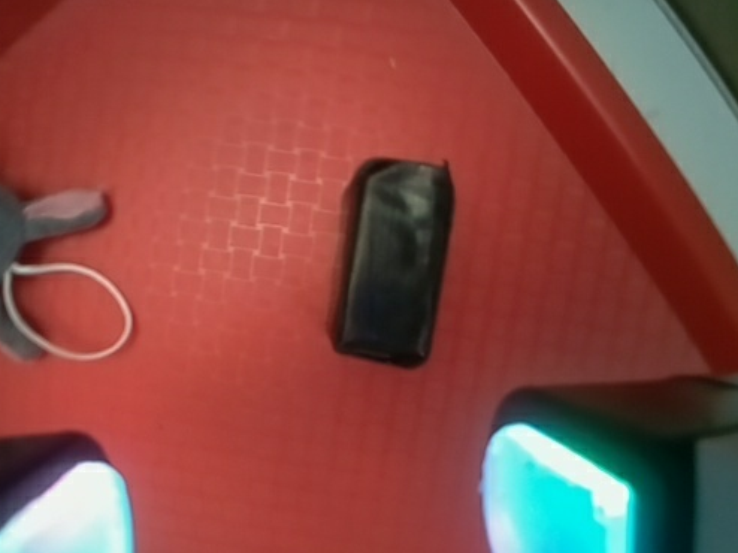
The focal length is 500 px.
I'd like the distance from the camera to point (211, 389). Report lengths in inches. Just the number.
6.1
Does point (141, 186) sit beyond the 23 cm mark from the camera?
No.
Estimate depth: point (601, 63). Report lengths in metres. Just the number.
0.143
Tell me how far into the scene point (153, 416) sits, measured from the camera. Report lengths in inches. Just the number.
6.1
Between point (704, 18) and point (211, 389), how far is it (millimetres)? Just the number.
198
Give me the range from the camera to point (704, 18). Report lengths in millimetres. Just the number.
157
